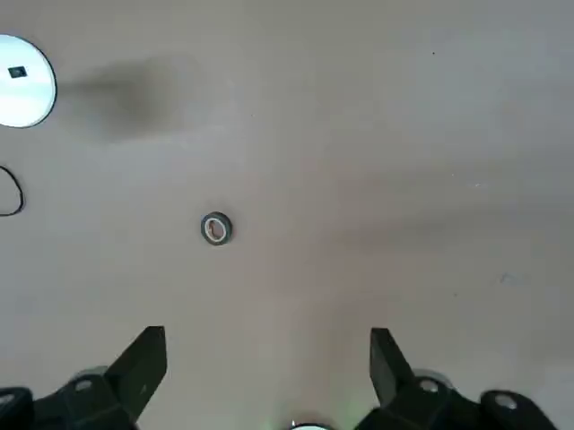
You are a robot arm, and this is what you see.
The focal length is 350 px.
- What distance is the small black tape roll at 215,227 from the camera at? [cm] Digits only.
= 59.3
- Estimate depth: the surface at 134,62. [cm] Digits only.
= 54.8
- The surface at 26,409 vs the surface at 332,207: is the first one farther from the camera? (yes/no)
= no
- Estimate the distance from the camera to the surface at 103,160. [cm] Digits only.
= 58.2
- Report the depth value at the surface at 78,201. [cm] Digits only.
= 59.8
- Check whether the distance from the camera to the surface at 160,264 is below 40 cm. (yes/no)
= no
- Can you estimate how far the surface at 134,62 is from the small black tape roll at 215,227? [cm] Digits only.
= 29.4
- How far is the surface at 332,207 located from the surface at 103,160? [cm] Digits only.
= 39.3
